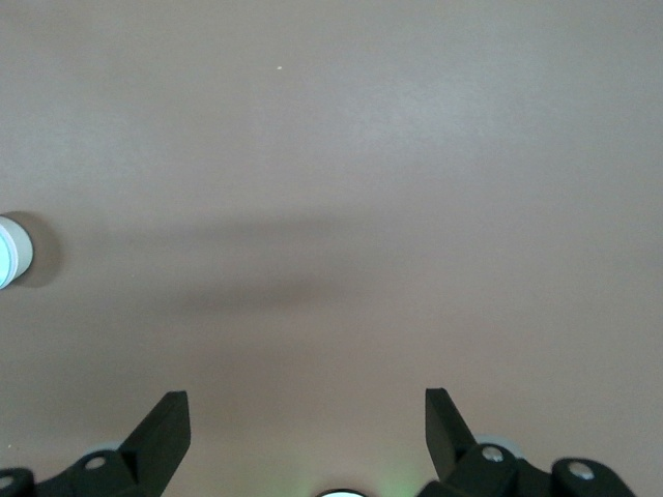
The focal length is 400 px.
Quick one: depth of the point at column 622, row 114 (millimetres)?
Close to 538 millimetres.
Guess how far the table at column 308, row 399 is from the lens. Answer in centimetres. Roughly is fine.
66 centimetres, roughly.
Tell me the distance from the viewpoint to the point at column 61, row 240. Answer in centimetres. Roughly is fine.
Estimated at 63 centimetres.
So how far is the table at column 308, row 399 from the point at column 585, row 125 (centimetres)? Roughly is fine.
Somewhere around 58 centimetres.
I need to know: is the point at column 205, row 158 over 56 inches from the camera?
no
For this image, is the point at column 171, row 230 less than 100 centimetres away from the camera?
yes
